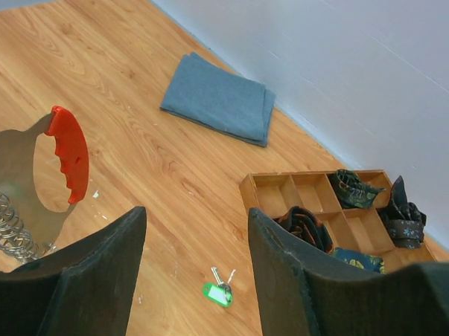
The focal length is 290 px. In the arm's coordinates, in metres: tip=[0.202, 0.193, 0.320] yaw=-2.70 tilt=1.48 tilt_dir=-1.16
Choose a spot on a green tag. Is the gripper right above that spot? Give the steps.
Green tag: at (216, 294)
Where the gripper would land: (134, 314)
Gap right in the picture ≈ 0.116 m
Gap up in the picture ≈ 0.033 m
Picture right, in the arm's axes = (cos(yaw), sin(yaw)) = (cos(-2.70), sin(-2.70)) = (-0.904, -0.427)
Picture up, in the arm's axes = (-sin(yaw), cos(yaw)) = (0.427, -0.904)
Move = gap right × picture right + gap up × picture up = 0.116 × (-0.904, -0.427) + 0.033 × (0.427, -0.904) = (-0.091, -0.079) m
Target = tip + move = (0.202, 0.193) + (-0.091, -0.079) = (0.111, 0.114) m
Distance to move = √((-0.091)² + (-0.079)²) = 0.121 m
Lined up (within 0.02 m)? 0.121 ≥ 0.02, so no
